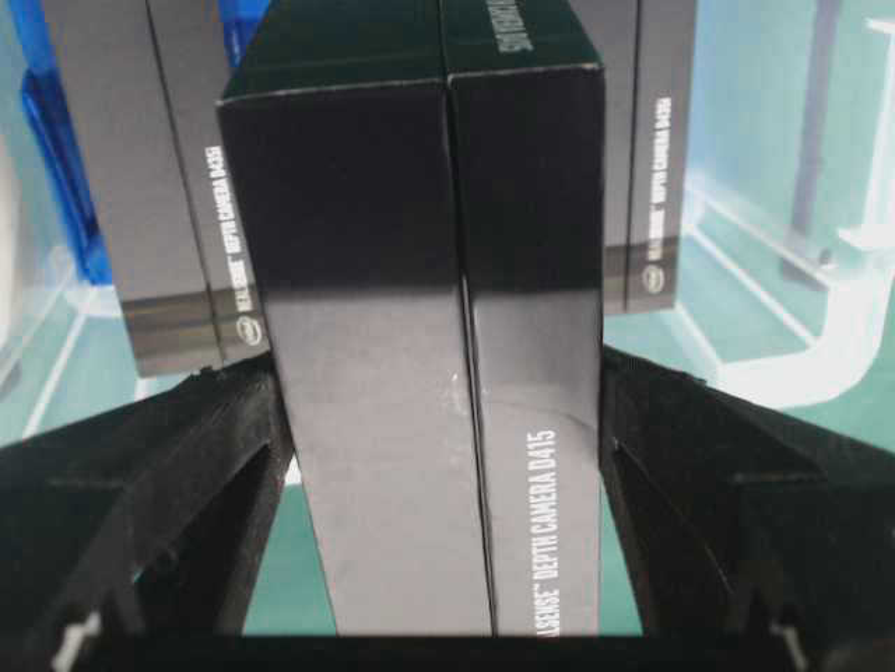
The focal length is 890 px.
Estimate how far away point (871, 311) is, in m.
0.317
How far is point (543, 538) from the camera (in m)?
0.167
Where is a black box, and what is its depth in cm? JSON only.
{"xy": [523, 63], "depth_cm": 12.3}
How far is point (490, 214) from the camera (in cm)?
13.3
